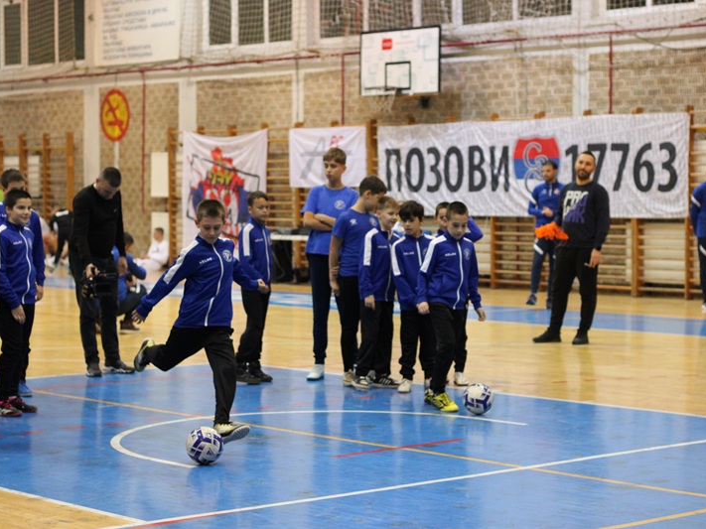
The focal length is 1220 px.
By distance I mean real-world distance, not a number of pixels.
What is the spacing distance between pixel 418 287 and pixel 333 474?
2756mm

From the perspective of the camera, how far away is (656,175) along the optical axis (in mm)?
19393

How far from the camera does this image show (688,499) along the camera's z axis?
611cm

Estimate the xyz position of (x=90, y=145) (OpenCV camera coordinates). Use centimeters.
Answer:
(-610, -277, 2844)

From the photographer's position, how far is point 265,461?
23.5 feet

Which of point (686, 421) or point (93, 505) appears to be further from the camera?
point (686, 421)

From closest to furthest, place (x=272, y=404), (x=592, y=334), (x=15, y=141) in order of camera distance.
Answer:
(x=272, y=404)
(x=592, y=334)
(x=15, y=141)

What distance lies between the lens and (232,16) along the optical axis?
1003 inches

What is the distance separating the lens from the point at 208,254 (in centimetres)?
788

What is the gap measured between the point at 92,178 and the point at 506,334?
16.5 meters

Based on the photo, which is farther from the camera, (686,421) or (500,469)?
(686,421)

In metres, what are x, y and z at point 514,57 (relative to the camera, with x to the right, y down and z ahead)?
(2.79, -3.58, 21.06)

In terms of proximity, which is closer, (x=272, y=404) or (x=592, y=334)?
(x=272, y=404)

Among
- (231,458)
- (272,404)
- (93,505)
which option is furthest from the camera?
(272,404)

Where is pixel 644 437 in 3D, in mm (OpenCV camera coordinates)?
(1891, 1119, 7903)

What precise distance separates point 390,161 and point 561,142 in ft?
11.4

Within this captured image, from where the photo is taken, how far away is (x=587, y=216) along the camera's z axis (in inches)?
525

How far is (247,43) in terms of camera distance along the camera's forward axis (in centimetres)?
2530

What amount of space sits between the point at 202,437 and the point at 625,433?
287 centimetres

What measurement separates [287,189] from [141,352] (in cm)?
1630

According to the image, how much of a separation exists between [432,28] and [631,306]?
6.18m

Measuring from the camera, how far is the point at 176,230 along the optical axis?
26555mm

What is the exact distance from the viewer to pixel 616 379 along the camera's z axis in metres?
10.7
